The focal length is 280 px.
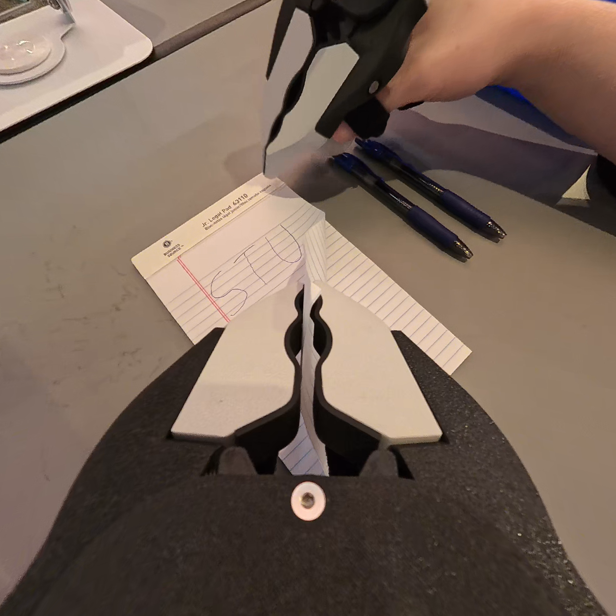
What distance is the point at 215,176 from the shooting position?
0.235 metres

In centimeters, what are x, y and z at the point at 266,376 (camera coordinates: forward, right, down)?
(7.9, -1.1, 1.9)

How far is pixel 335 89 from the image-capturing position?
155mm

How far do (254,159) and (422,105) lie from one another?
0.549 feet

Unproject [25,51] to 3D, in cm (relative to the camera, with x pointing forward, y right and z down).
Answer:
(28.1, -28.1, -25.6)

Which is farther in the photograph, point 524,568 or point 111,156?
point 111,156

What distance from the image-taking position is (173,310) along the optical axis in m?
0.191

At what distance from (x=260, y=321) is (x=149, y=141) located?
0.811ft

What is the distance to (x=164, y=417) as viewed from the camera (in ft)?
0.222

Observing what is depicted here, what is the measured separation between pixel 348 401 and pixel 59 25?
48.8 centimetres

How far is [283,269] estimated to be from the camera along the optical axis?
200mm

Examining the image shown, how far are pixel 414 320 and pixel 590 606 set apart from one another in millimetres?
150

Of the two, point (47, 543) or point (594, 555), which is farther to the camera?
point (594, 555)

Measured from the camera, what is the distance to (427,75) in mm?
165

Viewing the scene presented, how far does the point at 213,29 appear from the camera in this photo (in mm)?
312

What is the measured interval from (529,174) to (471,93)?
93 millimetres

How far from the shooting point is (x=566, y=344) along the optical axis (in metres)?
0.180

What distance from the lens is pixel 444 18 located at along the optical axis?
15.5 cm

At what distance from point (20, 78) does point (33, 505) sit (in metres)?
0.369

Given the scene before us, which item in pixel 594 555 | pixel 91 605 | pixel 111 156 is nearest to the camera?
pixel 91 605

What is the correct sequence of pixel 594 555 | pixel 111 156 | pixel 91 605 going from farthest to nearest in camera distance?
pixel 111 156, pixel 594 555, pixel 91 605

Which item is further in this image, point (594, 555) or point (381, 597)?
point (594, 555)

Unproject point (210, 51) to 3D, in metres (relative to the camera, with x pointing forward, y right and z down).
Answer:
(0.295, -0.102, -0.270)
